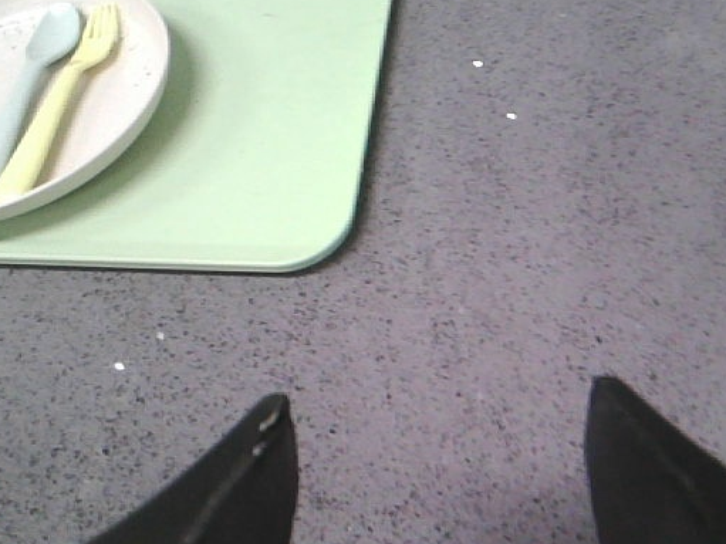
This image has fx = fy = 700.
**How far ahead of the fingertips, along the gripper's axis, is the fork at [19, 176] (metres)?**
About 0.261 m.

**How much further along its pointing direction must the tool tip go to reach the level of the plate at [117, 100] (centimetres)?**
The plate at [117, 100] is 31.7 cm ahead.

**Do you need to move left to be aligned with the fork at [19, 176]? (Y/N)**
Y

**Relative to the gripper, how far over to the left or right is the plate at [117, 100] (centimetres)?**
19.0 cm to the left, approximately.

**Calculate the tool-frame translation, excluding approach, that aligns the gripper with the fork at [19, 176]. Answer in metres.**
Shift 0.223 m to the left and 0.025 m down.

